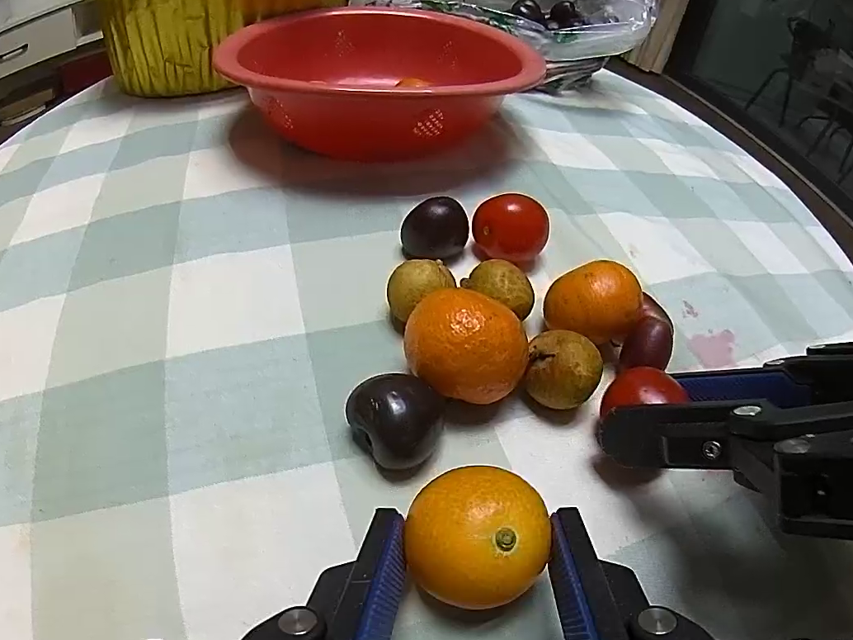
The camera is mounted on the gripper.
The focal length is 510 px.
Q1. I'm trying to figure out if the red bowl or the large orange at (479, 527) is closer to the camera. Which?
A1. large orange

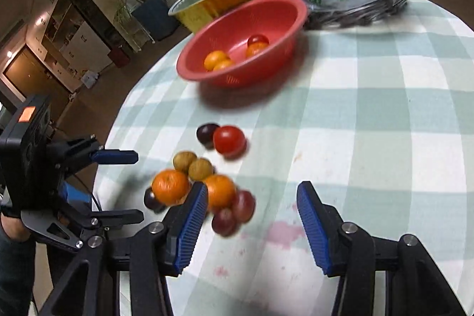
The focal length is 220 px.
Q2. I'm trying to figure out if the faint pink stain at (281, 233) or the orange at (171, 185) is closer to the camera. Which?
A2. faint pink stain

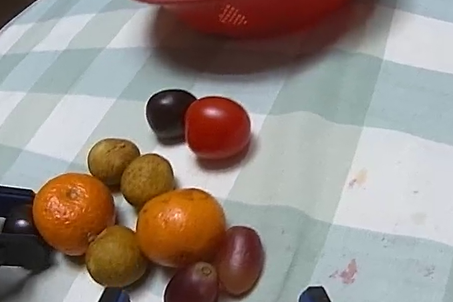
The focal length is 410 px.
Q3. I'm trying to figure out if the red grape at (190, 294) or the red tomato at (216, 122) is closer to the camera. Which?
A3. red grape

